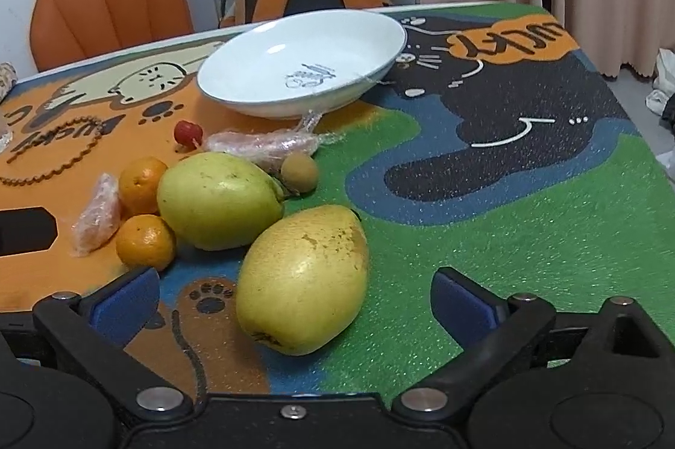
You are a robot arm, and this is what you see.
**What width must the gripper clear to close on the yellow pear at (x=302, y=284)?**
The yellow pear at (x=302, y=284): about 6.0 cm.

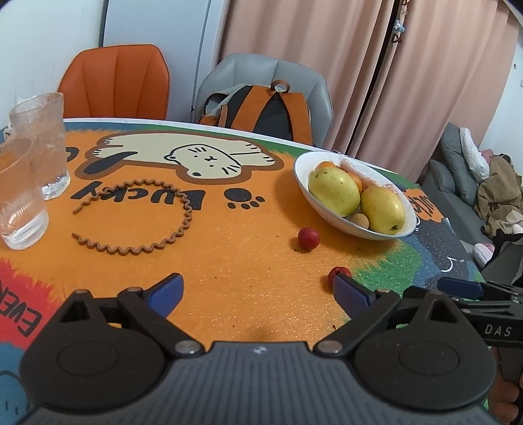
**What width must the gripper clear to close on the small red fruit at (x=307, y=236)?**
The small red fruit at (x=307, y=236): about 2.6 cm.

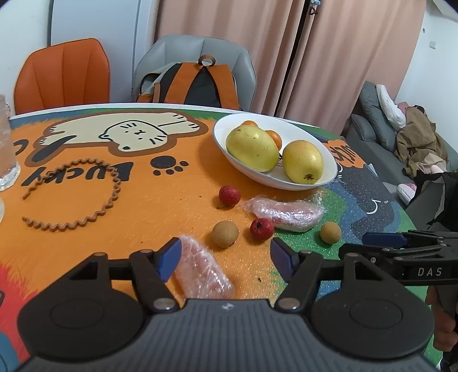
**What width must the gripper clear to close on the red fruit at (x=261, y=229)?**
The red fruit at (x=261, y=229): about 2.5 cm.

